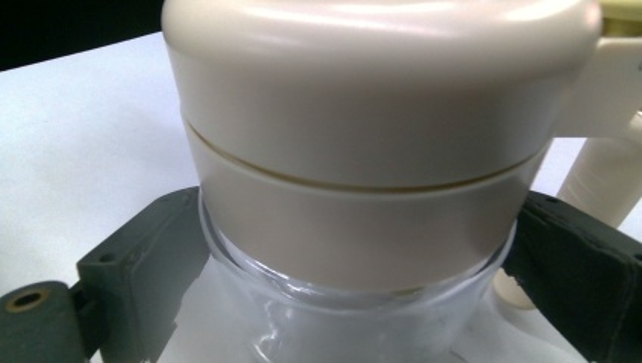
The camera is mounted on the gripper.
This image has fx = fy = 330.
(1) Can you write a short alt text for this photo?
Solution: A rounded cream-coloured object with a clear base sits between two dark gripper jaws above a white surface.
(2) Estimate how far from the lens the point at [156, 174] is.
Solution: 19.7 centimeters.
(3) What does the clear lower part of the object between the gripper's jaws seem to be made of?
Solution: It seems to be made of clear plastic or glass.
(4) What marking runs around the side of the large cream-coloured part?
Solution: A thin, darker seam line curves around its side.
